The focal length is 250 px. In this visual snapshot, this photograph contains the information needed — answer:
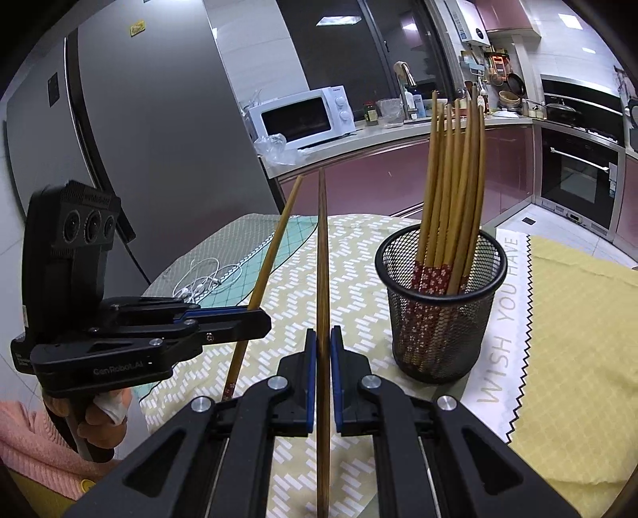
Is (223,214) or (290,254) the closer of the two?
(290,254)

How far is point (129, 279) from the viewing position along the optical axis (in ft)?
2.137

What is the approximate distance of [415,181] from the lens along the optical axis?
1001 millimetres

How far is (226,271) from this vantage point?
42.9 centimetres

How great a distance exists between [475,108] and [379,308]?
0.219 metres

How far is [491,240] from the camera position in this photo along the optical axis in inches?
5.56

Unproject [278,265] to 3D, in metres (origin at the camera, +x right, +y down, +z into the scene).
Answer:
(-0.067, -0.015, 0.389)

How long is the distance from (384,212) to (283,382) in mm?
1028

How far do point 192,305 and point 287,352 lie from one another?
0.123m

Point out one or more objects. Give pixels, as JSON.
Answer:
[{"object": "yellow mat", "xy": [566, 339]}]

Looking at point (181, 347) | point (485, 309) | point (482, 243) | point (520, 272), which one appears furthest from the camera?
point (520, 272)

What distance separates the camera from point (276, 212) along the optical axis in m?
0.766

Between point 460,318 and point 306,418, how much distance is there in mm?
106

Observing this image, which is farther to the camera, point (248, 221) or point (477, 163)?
point (248, 221)

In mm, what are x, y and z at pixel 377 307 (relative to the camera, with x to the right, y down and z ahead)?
(63, 35, 261)

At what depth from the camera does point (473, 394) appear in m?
0.149

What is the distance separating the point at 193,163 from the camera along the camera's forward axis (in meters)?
0.594

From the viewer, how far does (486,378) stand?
154 millimetres
